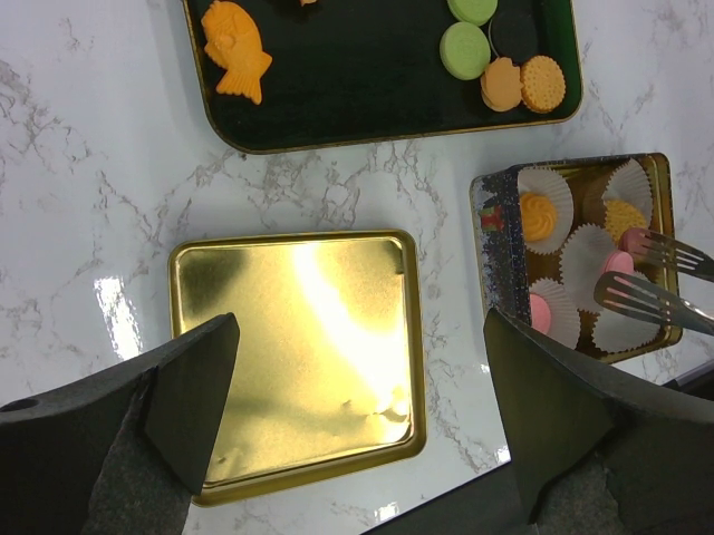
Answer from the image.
Input: How far forward, along the gripper's axis, is the dark tray at [355, 75] from the tips of the jaws (centimetres)? Round it.
Output: 23
Input: Do we move right or left to line up with the orange swirl at [539, 214]?
Output: right
Input: Tell me if the orange fish at [234, 47] is further right than the fingers.
Output: nope
